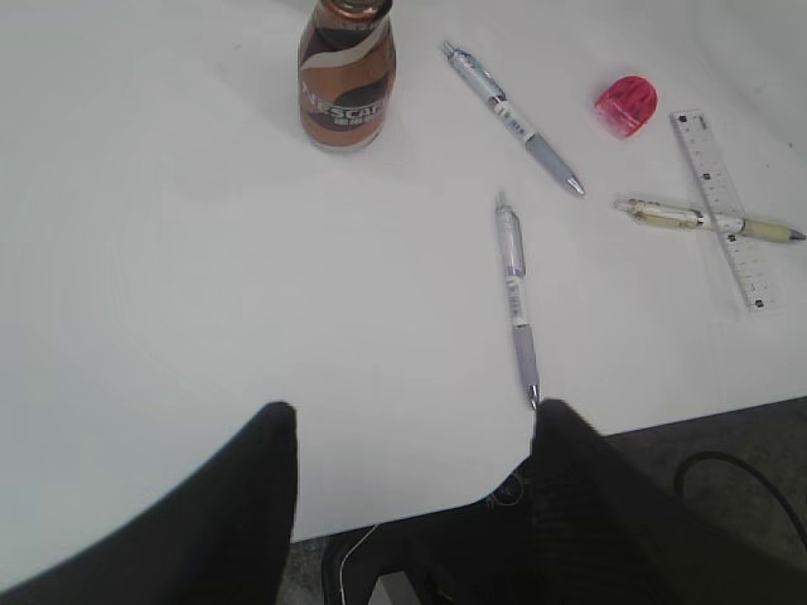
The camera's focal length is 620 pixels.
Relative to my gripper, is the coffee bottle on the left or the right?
left
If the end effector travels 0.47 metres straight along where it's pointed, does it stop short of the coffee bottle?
no
